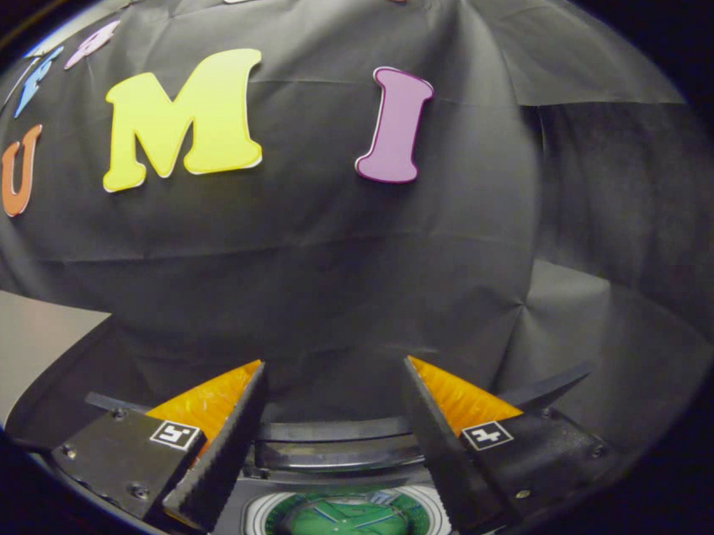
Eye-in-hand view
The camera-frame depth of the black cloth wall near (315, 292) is 60.4 centimeters.
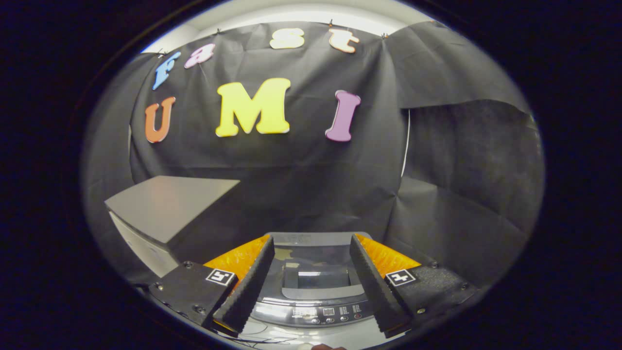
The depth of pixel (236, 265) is 8.3 centimeters.
